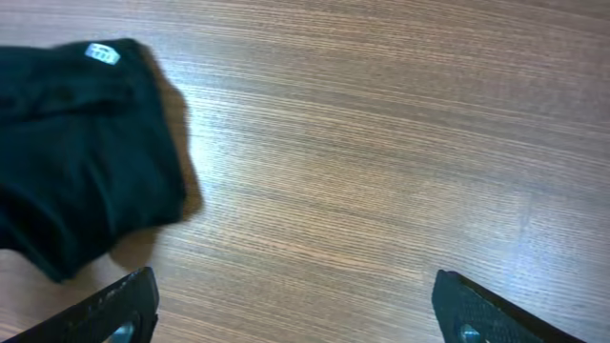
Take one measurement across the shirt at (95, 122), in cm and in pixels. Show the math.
Real span ~ 21.4 cm
Endpoints: (90, 41), (103, 253)
Apparent span = sqrt((103 - 90)**2 + (253 - 41)**2) = 212 px
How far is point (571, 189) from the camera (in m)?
0.271
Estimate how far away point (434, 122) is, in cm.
28.9
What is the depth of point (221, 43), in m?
0.318
